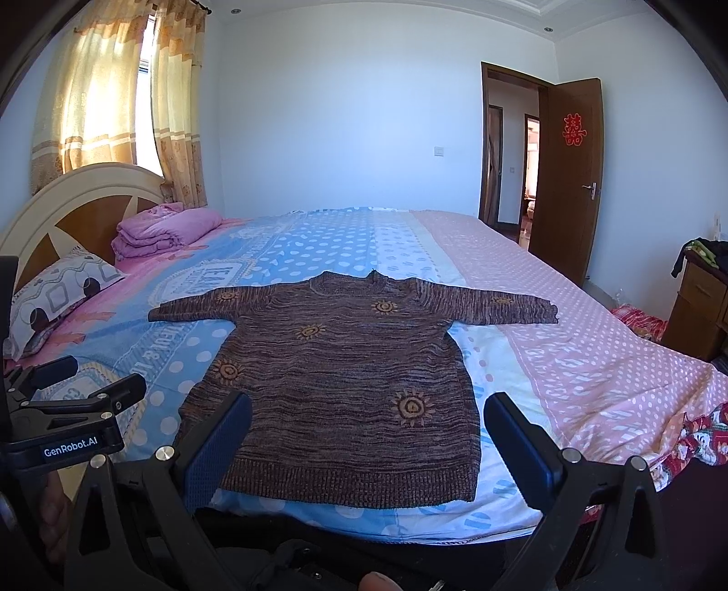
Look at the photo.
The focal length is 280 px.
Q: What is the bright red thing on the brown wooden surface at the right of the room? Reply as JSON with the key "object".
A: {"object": "Chinese character decoration"}
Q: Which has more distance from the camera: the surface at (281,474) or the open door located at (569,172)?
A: The open door located at (569,172).
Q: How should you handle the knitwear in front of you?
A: Grip it gently by its edges and avoid pulling hard, so the knit doesn't stretch or snag.
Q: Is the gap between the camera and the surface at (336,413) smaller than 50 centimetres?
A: Yes.
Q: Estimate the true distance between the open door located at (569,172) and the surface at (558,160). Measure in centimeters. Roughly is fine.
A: Approximately 21 centimetres.
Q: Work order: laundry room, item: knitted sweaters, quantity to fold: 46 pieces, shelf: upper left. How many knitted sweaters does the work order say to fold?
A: The work order says to fold 46 pieces.
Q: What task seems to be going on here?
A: It looks like a garment laid out flat is about to be folded.
